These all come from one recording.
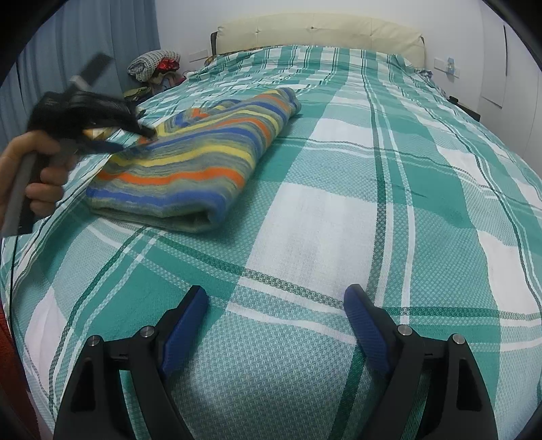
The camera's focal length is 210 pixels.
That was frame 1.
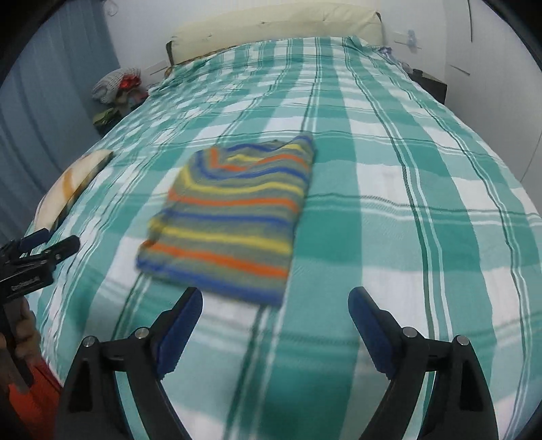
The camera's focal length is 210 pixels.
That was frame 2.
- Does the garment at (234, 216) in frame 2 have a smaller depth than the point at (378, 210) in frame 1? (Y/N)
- N
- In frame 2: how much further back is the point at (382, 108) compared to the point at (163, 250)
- 20.1 cm
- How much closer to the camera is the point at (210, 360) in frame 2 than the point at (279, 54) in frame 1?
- 80.4 cm
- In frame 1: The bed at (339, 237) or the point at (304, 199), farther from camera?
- The point at (304, 199)
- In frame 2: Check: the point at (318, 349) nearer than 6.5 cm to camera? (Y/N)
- N
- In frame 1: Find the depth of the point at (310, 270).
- 10.7 cm
